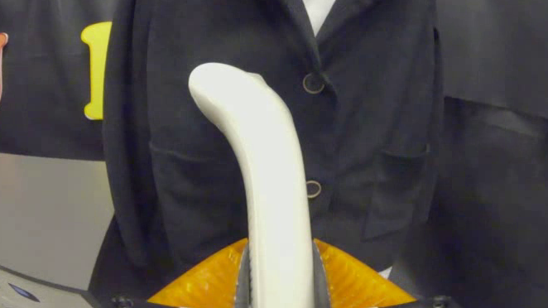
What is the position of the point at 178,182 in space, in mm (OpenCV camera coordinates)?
(-90, 32, 239)

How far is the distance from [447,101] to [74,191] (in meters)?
0.791

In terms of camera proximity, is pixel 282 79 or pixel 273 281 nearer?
pixel 273 281

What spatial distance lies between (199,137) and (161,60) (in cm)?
9.1

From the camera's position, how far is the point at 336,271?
0.107 metres

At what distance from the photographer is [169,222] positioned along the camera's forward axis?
25.2cm

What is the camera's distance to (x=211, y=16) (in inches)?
8.26

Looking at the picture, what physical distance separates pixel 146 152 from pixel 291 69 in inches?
7.08

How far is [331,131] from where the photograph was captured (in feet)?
0.862

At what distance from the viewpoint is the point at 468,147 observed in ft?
1.627

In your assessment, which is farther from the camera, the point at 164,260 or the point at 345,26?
the point at 164,260

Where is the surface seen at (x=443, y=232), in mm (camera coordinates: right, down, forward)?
(450, 253, 584)

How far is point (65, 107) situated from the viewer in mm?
584

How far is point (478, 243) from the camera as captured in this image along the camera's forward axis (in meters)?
0.478

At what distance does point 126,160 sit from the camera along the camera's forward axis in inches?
9.97

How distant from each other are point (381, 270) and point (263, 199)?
0.344 m

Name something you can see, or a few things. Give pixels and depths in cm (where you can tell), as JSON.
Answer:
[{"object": "white garment steamer", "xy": [267, 205]}, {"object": "dark jacket", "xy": [192, 31], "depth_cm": 21.0}]

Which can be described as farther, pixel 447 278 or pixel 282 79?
pixel 447 278
